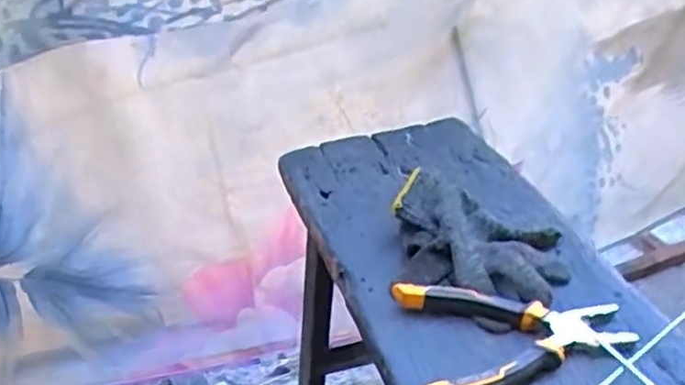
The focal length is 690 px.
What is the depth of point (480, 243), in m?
0.64
